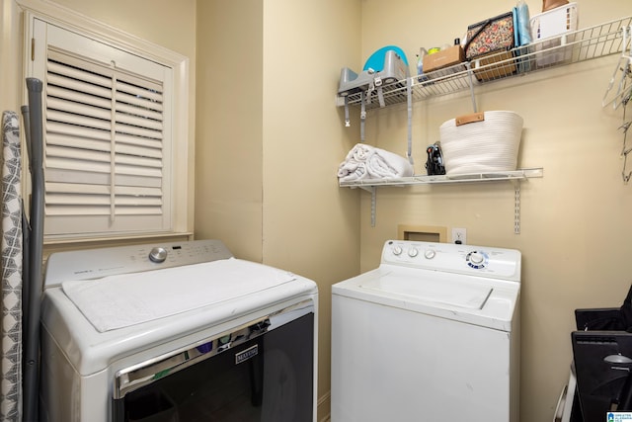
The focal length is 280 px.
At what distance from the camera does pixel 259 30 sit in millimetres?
1402

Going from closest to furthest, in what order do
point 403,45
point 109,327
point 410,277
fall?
point 109,327, point 410,277, point 403,45

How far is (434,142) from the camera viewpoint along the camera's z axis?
5.88 feet

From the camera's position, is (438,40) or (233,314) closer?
(233,314)

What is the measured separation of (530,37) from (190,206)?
6.49 feet

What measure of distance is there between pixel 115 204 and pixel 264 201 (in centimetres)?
75

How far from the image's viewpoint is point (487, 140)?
1.35 meters

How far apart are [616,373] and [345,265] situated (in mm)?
1306

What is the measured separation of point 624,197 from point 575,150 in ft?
0.94

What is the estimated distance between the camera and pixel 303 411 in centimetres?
110

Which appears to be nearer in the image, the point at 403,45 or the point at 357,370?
the point at 357,370

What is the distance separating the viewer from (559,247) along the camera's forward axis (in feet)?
4.69

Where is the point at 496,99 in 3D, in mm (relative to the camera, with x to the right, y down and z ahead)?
(1017, -630, 1606)

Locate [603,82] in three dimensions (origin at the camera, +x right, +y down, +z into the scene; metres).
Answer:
(1.34, -0.60, 1.33)

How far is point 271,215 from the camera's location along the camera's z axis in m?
1.43

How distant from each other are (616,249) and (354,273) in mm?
1362

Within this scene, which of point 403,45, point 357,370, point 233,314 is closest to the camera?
point 233,314

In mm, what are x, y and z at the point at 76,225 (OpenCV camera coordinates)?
(-1105, 68, 1313)

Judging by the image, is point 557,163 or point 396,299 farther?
point 557,163

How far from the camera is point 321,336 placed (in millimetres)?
1746

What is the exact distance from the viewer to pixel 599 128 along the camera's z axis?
4.40ft

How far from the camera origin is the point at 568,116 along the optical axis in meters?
1.41

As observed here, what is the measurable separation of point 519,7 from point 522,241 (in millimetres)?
1130
